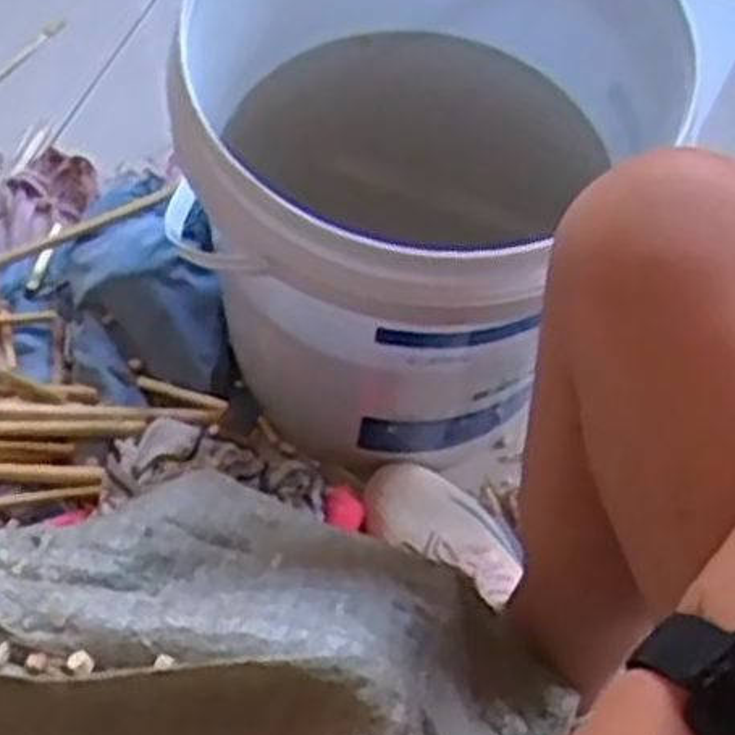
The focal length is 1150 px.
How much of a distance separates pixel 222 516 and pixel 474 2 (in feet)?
1.27

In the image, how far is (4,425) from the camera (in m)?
0.84

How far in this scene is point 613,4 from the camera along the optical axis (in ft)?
2.32

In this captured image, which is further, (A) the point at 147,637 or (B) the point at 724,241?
(A) the point at 147,637

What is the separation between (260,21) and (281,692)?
47.3cm

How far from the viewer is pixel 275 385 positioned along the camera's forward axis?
84.6 cm

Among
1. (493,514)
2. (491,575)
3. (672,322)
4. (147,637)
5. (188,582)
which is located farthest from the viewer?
(493,514)

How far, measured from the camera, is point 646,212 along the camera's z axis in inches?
16.67

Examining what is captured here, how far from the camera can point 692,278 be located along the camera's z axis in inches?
16.10

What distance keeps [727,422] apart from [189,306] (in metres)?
0.51

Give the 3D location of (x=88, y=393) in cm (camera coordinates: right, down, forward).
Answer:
(-20.7, 1.9, 85.0)

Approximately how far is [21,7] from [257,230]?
1.999 ft

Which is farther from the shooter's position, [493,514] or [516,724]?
[493,514]

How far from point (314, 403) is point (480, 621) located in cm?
24.0

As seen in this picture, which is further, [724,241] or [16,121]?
[16,121]

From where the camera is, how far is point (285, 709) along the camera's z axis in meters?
0.51

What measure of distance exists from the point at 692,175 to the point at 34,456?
567 mm

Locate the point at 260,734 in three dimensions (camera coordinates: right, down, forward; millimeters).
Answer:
(-47, 161, 517)

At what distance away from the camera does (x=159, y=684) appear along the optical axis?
51.1 centimetres

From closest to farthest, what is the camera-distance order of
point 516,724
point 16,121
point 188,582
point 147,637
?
point 147,637, point 188,582, point 516,724, point 16,121

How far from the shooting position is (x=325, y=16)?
787mm

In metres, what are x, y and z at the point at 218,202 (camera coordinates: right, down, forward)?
(-0.080, -0.089, 0.615)

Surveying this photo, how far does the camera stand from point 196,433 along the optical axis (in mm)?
815
